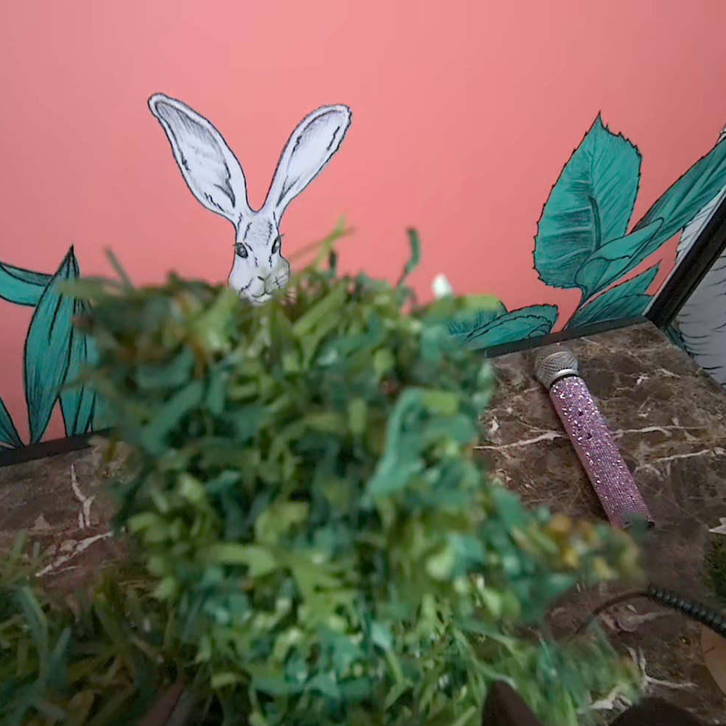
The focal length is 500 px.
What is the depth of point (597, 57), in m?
0.48
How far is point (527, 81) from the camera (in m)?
0.47
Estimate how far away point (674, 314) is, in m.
0.80
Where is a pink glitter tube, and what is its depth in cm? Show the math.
Location: (558, 372)
Edges: (549, 353), (631, 523)
Size in pixels = √((631 - 549)² + (523 - 353)²) = 189 px
True size ≈ 21.6 cm
Depth = focal length · true size / size in pixels = 500 · 21.6 / 189 = 57.1 cm
